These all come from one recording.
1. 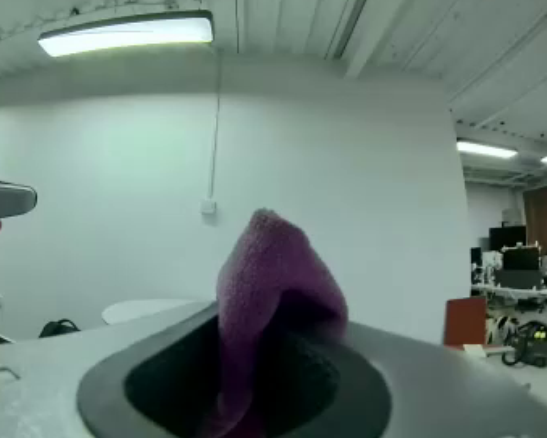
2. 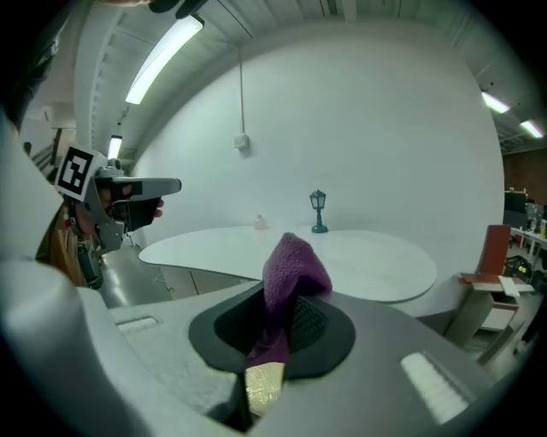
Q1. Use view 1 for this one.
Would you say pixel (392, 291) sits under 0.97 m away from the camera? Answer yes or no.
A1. no

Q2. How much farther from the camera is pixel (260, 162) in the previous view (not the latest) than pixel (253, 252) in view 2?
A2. 1.10 m

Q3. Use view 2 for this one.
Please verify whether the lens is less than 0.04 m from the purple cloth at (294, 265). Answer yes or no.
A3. no

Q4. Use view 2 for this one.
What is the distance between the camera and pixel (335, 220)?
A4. 0.64 m

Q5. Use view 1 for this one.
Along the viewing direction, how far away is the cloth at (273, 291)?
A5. 0.09 m

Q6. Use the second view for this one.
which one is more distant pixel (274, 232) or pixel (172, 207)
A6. pixel (172, 207)

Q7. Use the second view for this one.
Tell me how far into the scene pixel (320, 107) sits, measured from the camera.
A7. 0.55 m

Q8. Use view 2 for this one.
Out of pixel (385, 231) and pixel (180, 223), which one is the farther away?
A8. pixel (180, 223)

